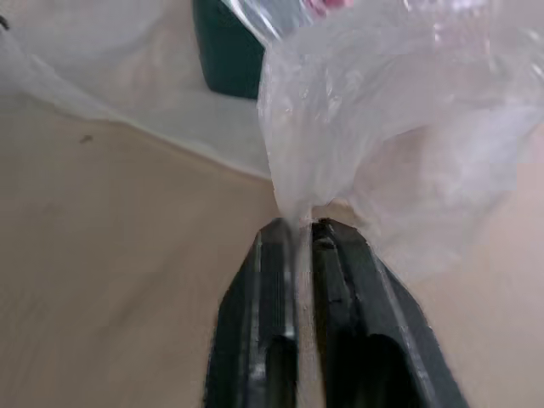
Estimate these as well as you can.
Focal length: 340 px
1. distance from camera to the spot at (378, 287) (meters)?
approximately 0.065 meters
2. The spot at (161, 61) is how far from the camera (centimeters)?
approximately 20.8 centimeters
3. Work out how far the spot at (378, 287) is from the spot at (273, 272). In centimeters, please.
approximately 2.1 centimeters
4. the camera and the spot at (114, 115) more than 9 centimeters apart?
yes
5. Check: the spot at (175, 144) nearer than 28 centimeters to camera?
yes
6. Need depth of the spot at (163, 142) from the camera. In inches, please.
approximately 7.1 inches
